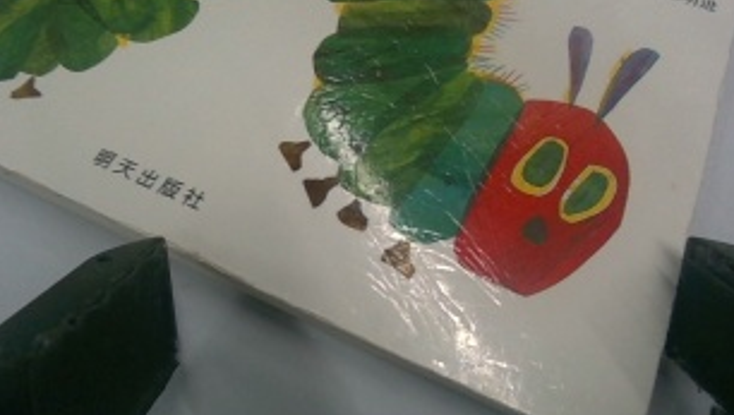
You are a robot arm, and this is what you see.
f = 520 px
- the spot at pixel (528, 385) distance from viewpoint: 9 cm
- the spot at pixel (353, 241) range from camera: 10 cm
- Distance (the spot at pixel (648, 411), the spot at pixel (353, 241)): 6 cm
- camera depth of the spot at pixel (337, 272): 9 cm
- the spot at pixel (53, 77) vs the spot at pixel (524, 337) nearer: the spot at pixel (524, 337)
